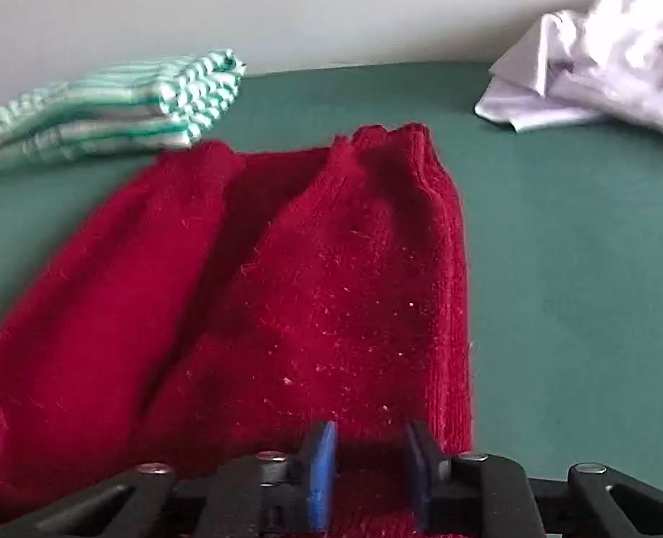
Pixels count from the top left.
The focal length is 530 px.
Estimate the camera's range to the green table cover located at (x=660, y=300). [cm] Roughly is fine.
23 centimeters
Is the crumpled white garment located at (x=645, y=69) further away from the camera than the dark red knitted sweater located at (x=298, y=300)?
yep
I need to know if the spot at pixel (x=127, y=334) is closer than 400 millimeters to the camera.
yep
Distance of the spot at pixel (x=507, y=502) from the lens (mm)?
75 millimeters
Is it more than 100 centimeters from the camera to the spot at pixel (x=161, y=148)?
nope
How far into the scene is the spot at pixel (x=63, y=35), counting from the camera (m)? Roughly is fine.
0.60 meters
